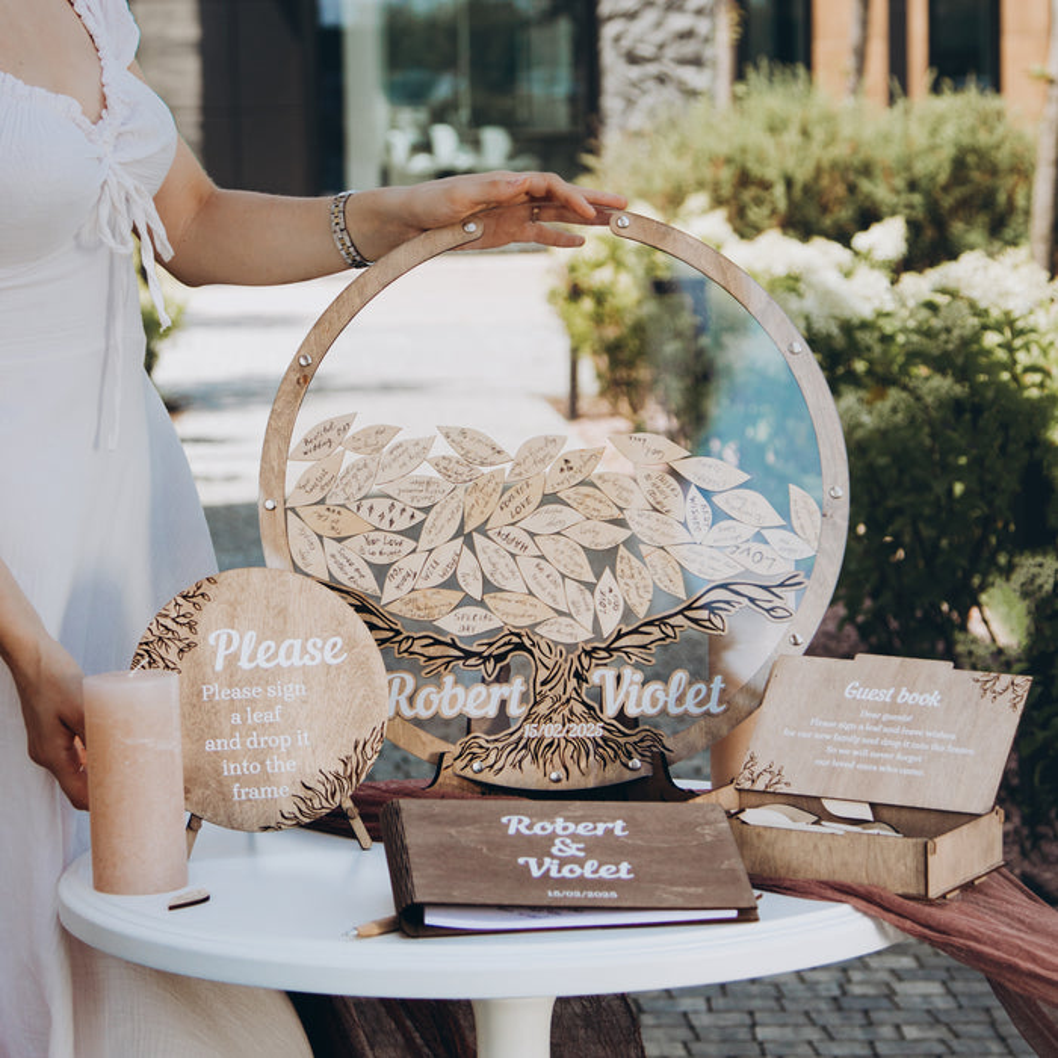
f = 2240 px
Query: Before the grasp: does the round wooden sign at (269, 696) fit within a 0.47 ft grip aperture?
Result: no
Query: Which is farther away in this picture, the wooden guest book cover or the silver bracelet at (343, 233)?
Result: the silver bracelet
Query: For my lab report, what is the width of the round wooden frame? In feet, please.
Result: about 1.5 ft
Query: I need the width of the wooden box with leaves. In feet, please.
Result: about 0.7 ft
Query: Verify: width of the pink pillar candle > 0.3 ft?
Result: no
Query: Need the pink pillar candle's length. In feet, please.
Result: about 0.5 ft
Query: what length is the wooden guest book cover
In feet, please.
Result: about 0.8 ft
